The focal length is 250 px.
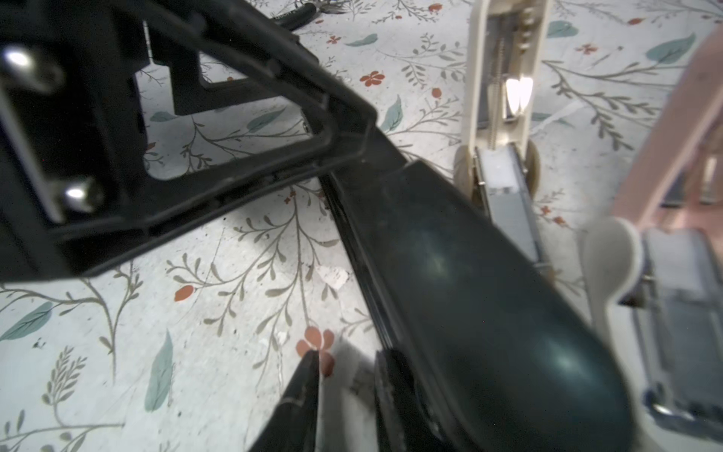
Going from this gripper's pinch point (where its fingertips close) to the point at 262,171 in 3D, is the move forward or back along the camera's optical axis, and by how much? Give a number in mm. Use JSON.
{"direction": "back", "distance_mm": 27}

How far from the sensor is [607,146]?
12.4 cm

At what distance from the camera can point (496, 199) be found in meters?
0.103

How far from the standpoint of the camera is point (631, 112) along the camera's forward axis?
0.130 metres

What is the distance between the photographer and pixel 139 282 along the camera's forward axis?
141 millimetres

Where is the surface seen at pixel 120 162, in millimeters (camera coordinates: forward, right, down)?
(54, -48, -11)

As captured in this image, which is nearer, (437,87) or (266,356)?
(266,356)

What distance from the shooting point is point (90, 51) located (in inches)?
1.66

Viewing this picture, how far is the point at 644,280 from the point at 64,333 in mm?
253

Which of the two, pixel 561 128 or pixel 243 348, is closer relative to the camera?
pixel 243 348

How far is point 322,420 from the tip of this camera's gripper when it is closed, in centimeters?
2.2

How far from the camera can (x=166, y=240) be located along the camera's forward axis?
0.063m

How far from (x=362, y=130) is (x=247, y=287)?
0.094m

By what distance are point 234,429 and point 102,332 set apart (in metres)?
0.091

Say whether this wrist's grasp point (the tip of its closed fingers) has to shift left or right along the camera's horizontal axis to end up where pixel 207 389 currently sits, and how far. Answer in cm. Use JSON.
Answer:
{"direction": "left", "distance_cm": 5.9}

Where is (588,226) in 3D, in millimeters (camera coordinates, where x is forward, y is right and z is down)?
(108, 103, 3)

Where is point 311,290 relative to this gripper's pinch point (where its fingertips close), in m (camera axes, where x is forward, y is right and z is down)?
(0.025, -0.016, -0.019)

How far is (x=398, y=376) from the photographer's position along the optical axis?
0.254 feet

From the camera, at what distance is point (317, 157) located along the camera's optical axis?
2.91 inches

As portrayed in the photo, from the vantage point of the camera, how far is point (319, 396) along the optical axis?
0.324ft

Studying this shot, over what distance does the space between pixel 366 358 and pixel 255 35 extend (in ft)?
0.340

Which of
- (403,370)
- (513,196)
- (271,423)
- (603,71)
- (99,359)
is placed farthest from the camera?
(603,71)

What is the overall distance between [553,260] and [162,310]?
184 millimetres

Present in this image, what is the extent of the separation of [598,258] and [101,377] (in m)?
0.218

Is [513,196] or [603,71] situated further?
[603,71]

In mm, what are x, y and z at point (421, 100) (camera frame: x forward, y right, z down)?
(164, 48, -72)

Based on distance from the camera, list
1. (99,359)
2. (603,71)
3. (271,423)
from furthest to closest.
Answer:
(603,71) → (99,359) → (271,423)
